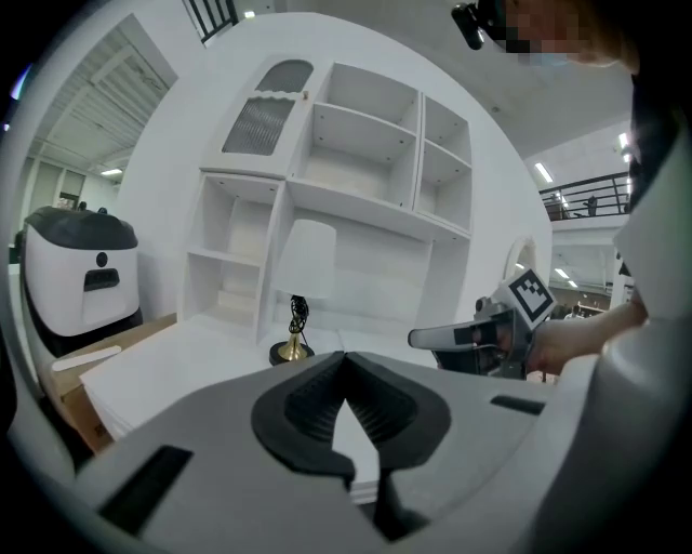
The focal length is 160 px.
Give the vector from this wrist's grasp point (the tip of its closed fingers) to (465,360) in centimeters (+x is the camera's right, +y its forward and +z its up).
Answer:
(15.7, 7.0, -6.4)

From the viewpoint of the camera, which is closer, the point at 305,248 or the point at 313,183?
the point at 305,248

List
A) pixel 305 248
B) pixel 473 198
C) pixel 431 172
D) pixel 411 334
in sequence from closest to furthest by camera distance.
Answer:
pixel 411 334
pixel 305 248
pixel 473 198
pixel 431 172

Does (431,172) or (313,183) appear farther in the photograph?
(431,172)

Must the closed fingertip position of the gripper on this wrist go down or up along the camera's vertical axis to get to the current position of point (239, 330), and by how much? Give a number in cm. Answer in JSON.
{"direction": "down", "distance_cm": 13.5}

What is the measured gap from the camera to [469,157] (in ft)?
1.75

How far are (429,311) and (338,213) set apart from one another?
60.9 centimetres

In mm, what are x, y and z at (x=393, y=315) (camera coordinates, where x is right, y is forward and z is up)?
(236, 789, -199)

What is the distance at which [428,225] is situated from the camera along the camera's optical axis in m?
0.54

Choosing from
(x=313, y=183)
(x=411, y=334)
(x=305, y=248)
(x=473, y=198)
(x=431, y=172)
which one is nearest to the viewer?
(x=411, y=334)

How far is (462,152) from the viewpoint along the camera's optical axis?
1.883ft

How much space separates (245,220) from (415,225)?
70.2 cm

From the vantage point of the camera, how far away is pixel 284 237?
58.4cm

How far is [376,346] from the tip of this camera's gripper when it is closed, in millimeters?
562

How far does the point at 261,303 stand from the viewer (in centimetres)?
44.4

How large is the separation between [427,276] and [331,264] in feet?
1.95

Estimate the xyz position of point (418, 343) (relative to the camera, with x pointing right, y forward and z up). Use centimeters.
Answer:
(9.5, 19.3, -8.8)

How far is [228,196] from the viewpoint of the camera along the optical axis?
0.52 metres

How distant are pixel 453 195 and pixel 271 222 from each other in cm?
77.7

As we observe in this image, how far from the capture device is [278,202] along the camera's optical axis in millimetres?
417

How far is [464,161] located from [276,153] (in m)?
0.72

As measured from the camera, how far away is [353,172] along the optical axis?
0.67 metres

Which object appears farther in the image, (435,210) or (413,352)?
(435,210)

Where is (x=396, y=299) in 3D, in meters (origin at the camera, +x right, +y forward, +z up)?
(0.249, 0.784, -0.116)

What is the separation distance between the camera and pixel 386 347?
0.62 m

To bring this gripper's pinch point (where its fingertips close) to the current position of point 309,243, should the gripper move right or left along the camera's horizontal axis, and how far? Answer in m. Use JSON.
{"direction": "left", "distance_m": 0.089}

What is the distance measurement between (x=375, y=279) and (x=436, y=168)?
0.60 m
